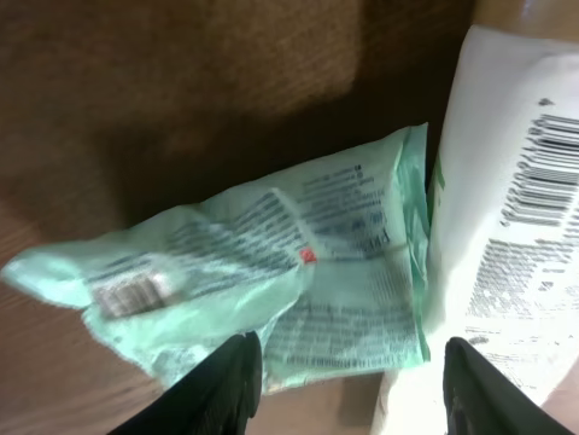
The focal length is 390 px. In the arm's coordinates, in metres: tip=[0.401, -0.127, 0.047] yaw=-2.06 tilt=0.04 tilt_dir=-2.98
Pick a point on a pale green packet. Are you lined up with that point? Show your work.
Pale green packet: at (287, 260)
Where the gripper would land: (339, 295)
Gap right in the picture ≈ -0.015 m
Gap up in the picture ≈ 0.010 m
Picture right, in the arm's axes = (cos(yaw), sin(yaw)) = (cos(-2.06), sin(-2.06)) = (-0.470, -0.883)
Picture up, in the arm's axes = (-sin(yaw), cos(yaw)) = (0.883, -0.470)
Move = gap right × picture right + gap up × picture up = -0.015 × (-0.470, -0.883) + 0.010 × (0.883, -0.470) = (0.016, 0.009) m
Goal = tip + move = (0.401, -0.127) + (0.016, 0.009) = (0.417, -0.118) m
Distance to move = √(0.016² + 0.009²) = 0.018 m
Lined up (within 0.02 m)? 0.018 < 0.02, so yes
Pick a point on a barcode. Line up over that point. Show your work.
Barcode: at (560, 150)
Where the gripper would land: (339, 295)
Gap right in the picture ≈ 0.044 m
Gap up in the picture ≈ 0.051 m
Picture right, in the arm's axes = (cos(yaw), sin(yaw)) = (cos(-2.06), sin(-2.06)) = (-0.470, -0.883)
Picture up, in the arm's axes = (-sin(yaw), cos(yaw)) = (0.883, -0.470)
Move = gap right × picture right + gap up × picture up = 0.044 × (-0.470, -0.883) + 0.051 × (0.883, -0.470) = (0.024, -0.063) m
Goal = tip + move = (0.401, -0.127) + (0.024, -0.063) = (0.425, -0.190) m
Distance to move = √(0.024² + (-0.063)²) = 0.067 m
Already lined up (within 0.02 m)? 0.067 ≥ 0.02, so no
